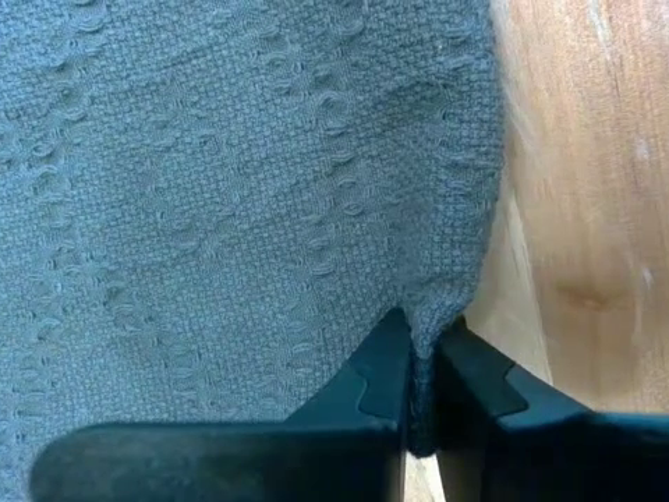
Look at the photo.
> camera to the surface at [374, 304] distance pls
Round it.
About 4 inches from the camera.
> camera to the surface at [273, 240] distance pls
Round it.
About 4 inches from the camera.
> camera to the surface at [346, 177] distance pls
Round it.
About 4 inches from the camera.
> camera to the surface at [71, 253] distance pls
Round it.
About 5 inches from the camera.
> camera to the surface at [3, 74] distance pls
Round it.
About 5 inches from the camera.
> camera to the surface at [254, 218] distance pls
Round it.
About 4 inches from the camera.
